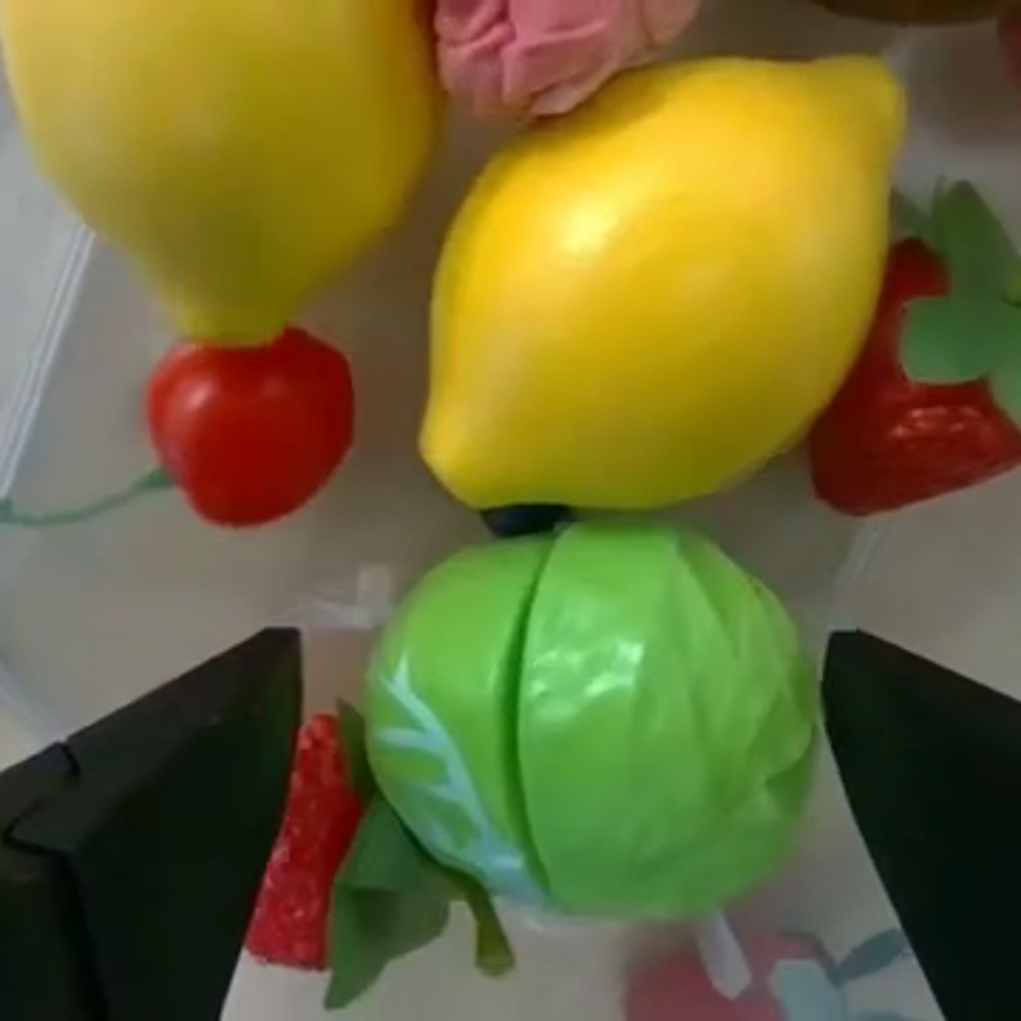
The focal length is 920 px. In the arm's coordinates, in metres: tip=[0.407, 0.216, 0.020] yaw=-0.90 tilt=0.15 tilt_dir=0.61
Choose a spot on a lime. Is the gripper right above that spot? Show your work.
Lime: at (588, 716)
Where the gripper would land: (585, 680)
Error right in the image ~ -0.002 m
Error up in the image ~ 0.003 m
Image right, in the arm's axes = (cos(yaw), sin(yaw)) = (cos(-0.90), sin(-0.90)) = (0.622, -0.783)
Image up, in the arm's axes = (-sin(yaw), cos(yaw)) = (0.783, 0.622)
Move = error right * image right + error up * image up = -0.002 * (0.622, -0.783) + 0.003 * (0.783, 0.622) = (0.001, 0.003) m
Goal = tip + move = (0.407, 0.216) + (0.001, 0.003) = (0.408, 0.219) m
Distance to move = sqrt(0.001**2 + 0.003**2) = 0.003 m
Lined up (within 0.02 m)? 0.003 < 0.02, so yes
